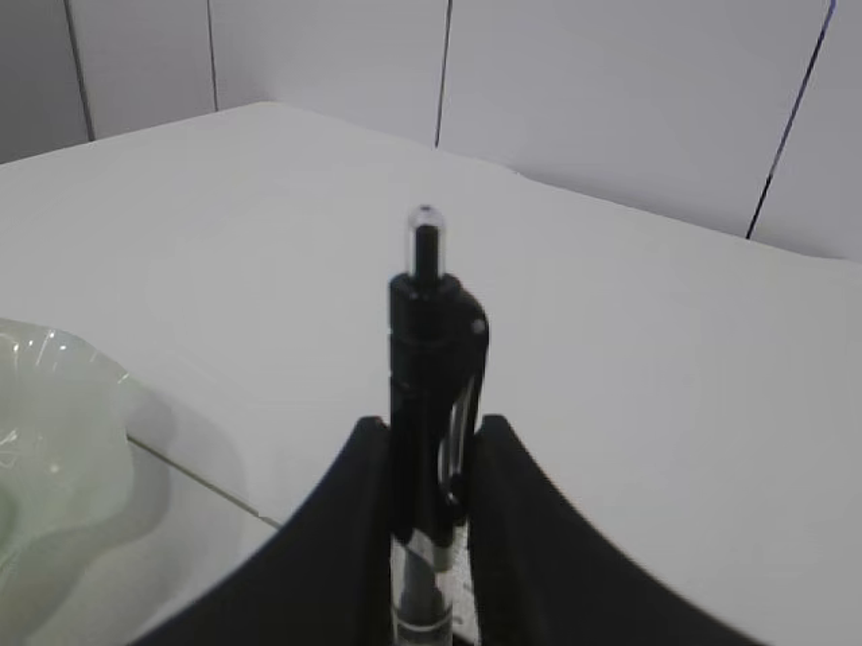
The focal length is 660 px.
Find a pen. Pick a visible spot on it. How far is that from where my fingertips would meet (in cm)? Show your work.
Where the fingertips would meet: pixel (426, 435), depth ≈ 12.1 cm
Pen: pixel (438, 323), depth ≈ 10.1 cm
Forward = object depth − fingertip depth = 10.1 − 12.1 = -2.0 cm
Right of the fingertips ≈ 0.2 cm
Down from the fingertips ≈ -2.1 cm
Distance = √(forward² + right² + down²) = √((-2.0)² + 0.2² + (-2.1)²) = 2.9 cm
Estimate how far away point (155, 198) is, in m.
0.67
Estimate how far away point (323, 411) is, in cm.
41.5
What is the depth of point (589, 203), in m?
0.75
